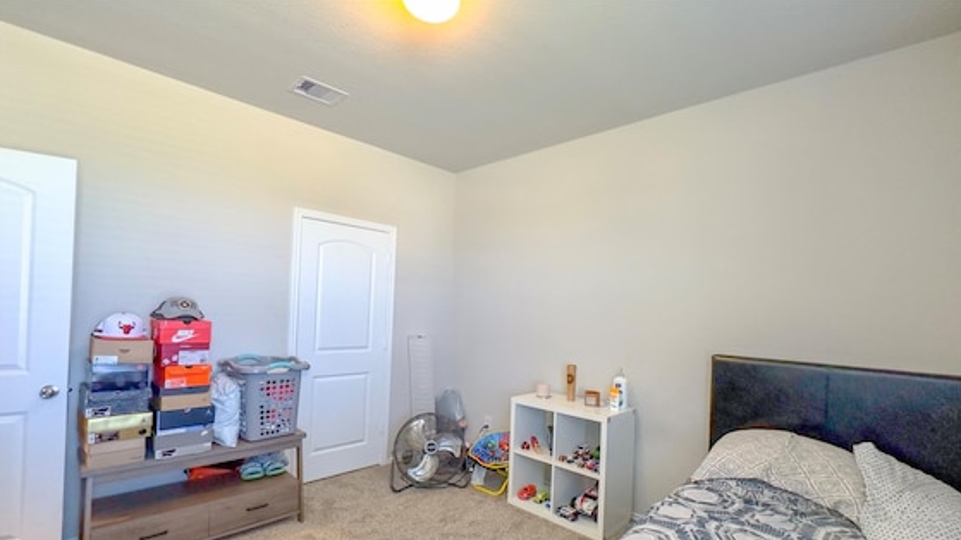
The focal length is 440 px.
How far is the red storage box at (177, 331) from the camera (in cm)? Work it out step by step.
Edge pixels: (150, 331), (211, 331)
Physical size ≈ 33.7 cm
Size in the image = 211 - 150 = 61 px
Depth = focal length * physical size / size in the image = 440 * 33.7 / 61 = 243.1 cm
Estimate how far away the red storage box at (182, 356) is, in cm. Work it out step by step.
Edge pixels: (155, 355), (209, 355)
Physical size ≈ 30.0 cm
Size in the image = 209 - 155 = 54 px
Depth = focal length * physical size / size in the image = 440 * 30.0 / 54 = 244.4 cm
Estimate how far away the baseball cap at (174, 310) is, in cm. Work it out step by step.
Edge pixels: (150, 313), (205, 316)
Physical size ≈ 32.1 cm
Size in the image = sqrt((205 - 150)^2 + (316 - 313)^2) = 55 px
Depth = focal length * physical size / size in the image = 440 * 32.1 / 55 = 256.8 cm
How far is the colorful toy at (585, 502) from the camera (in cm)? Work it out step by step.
Edge pixels: (593, 485), (593, 520)
Physical size ≈ 22.1 cm
Size in the image = 520 - 485 = 35 px
Depth = focal length * physical size / size in the image = 440 * 22.1 / 35 = 277.8 cm
